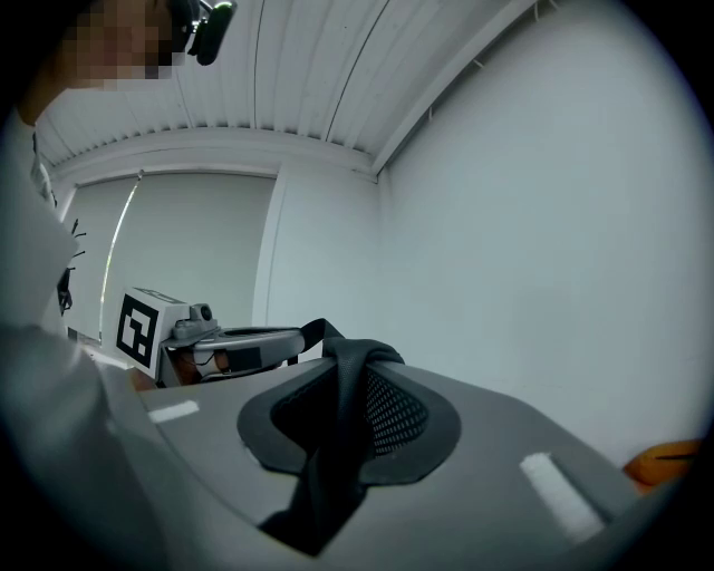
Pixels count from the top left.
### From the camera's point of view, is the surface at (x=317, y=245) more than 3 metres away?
no

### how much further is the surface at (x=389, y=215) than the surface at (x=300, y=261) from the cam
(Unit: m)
about 0.23 metres

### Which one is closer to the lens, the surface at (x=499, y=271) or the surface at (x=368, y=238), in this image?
the surface at (x=499, y=271)

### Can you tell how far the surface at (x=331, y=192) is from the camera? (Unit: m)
about 1.54 metres

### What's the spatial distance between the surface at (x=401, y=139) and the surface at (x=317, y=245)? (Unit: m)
about 1.28 metres

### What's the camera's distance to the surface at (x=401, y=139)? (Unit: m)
about 1.28 metres

